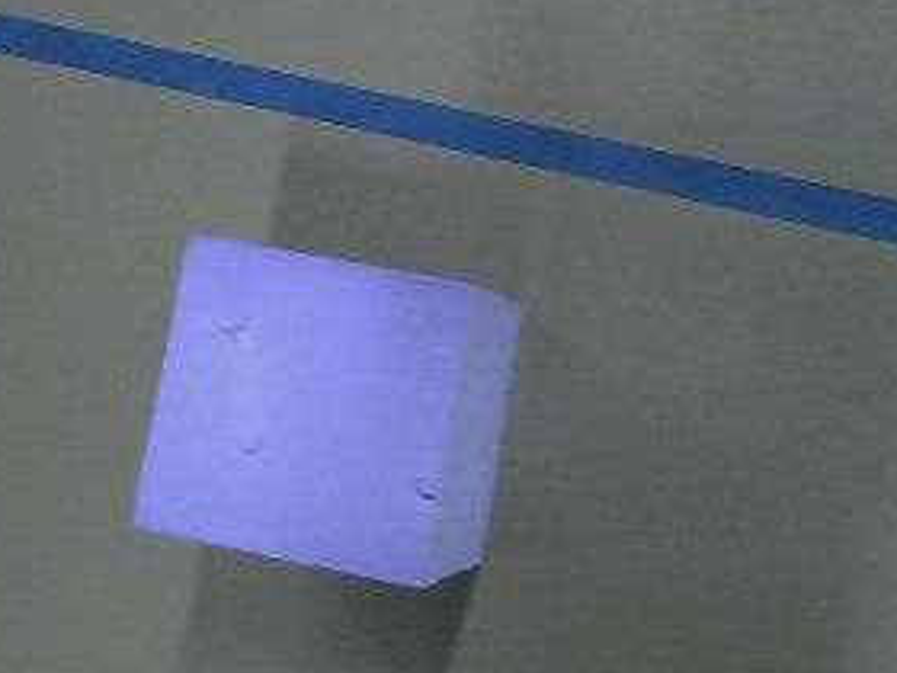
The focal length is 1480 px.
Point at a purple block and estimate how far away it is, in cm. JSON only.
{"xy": [331, 398], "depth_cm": 29.7}
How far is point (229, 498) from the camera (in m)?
0.30
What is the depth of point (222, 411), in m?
0.30
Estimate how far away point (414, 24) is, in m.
0.37
